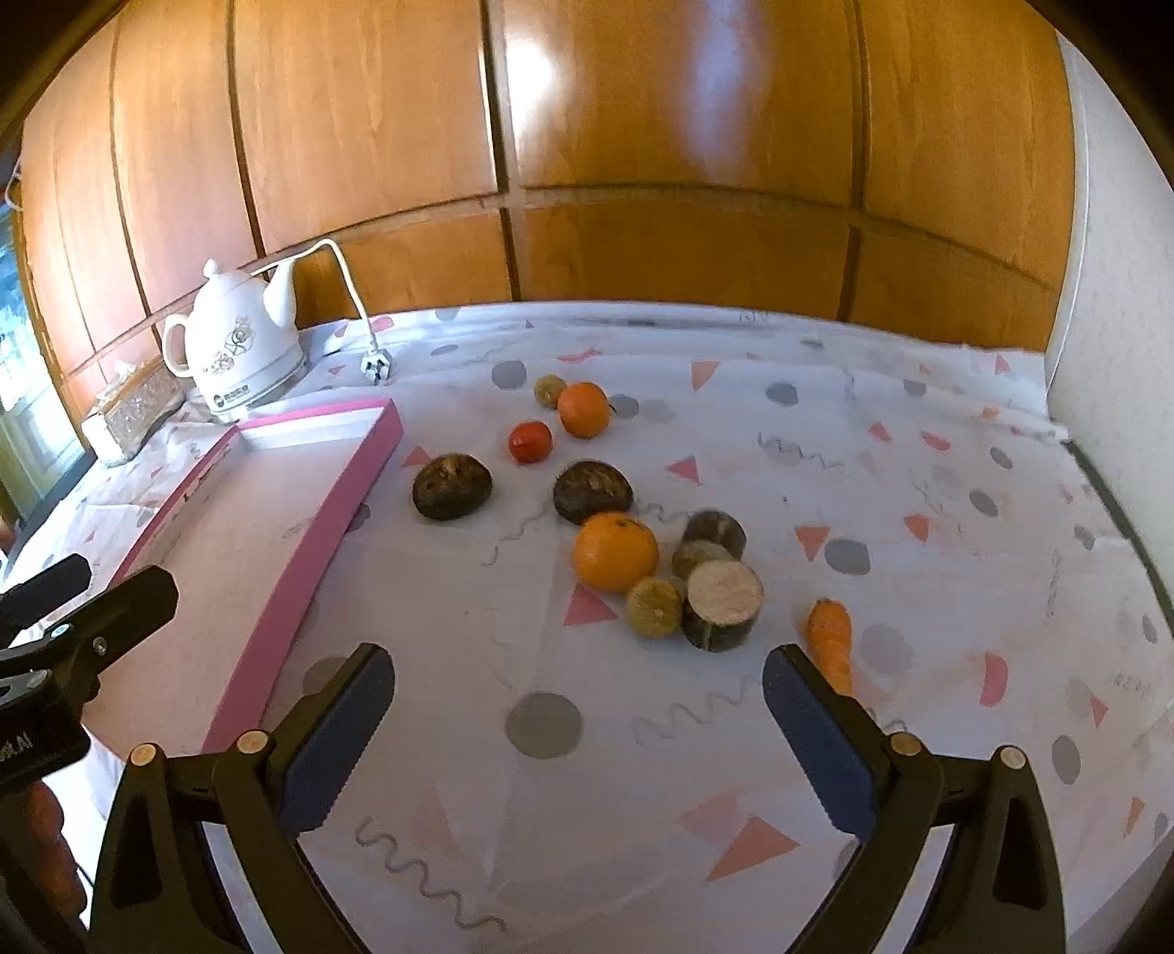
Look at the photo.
Q1. Measure the width of the small green-yellow citrus from the image.
A1. 2.4 cm

Q2. Would you say the small green-yellow citrus or the small red fruit near 530,442 is farther from the camera?
A2. The small red fruit

Q3. farther from camera: the carrot or the small yellowish fruit near 549,390?
A3. The small yellowish fruit

Q4. Estimate depth: the patterned tablecloth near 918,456.
A4. 28.4 cm

